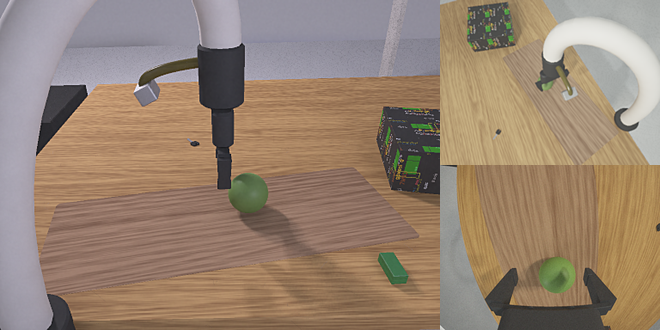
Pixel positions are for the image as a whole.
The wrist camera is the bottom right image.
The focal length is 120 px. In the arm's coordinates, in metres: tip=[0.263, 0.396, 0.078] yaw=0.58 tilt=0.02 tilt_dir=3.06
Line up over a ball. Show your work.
Ball: at (557, 275)
Going straight down, the gripper lands at: (551, 246)
Error right in the image ≈ 0.009 m
Error up in the image ≈ -0.020 m
Image right, in the arm's axes = (cos(yaw), sin(yaw)) = (cos(0.58), sin(0.58)) = (0.836, 0.548)
Image up, in the arm's axes = (-sin(yaw), cos(yaw)) = (-0.548, 0.836)
Move = error right × image right + error up × image up = 0.009 × (0.836, 0.548) + (-0.020) × (-0.548, 0.836) = (0.018, -0.012) m
Goal = tip + move = (0.263, 0.396) + (0.018, -0.012) = (0.281, 0.384) m
Length of the move = √(0.018² + (-0.012)²) = 0.022 m
Already lined up (within 0.02 m)? 0.022 ≥ 0.02, so no
